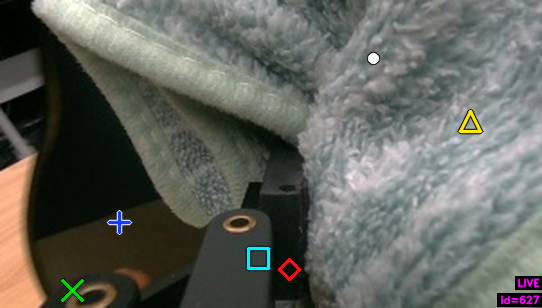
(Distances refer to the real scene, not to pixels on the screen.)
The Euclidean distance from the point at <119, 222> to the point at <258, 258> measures 11.8 centimeters.
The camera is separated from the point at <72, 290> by 6.5 centimeters.
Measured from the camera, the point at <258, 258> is 6.6 centimeters away.
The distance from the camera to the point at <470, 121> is 6.1 centimeters.
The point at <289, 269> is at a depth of 8.6 centimeters.
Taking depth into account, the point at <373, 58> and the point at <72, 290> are 6.6 centimeters apart.
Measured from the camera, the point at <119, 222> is 16.7 centimeters away.
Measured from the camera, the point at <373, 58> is 7.5 centimeters away.
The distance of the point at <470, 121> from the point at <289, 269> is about 4.9 centimeters.
